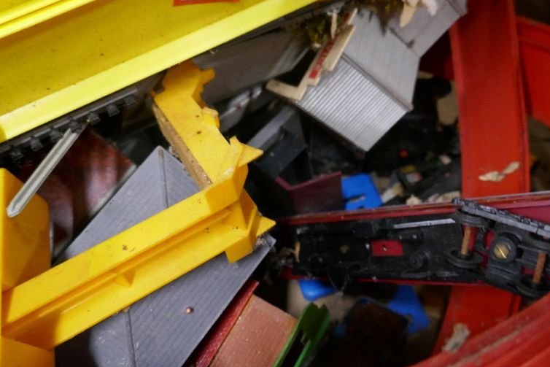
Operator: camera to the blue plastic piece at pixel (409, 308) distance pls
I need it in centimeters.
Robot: 33.7 centimetres
